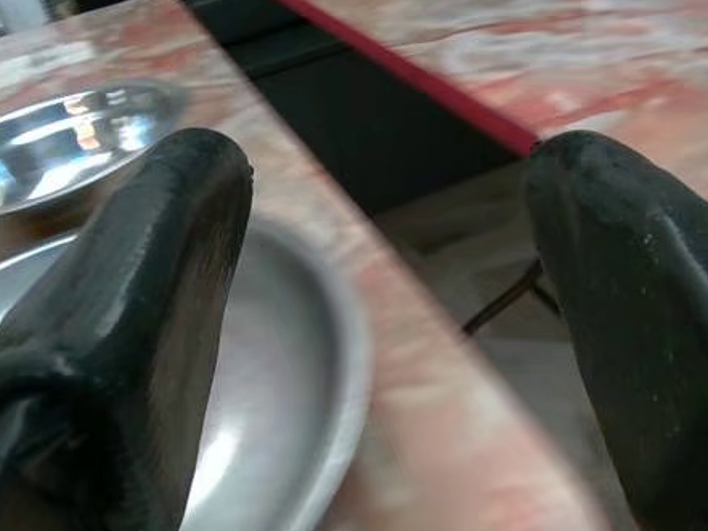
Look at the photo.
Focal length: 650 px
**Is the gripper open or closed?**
It is open.

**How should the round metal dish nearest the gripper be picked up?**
Grip it gently by the rim and keep it level as you lift.

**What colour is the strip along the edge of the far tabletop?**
The strip is red.

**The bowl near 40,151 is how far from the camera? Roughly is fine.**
Roughly 355 millimetres

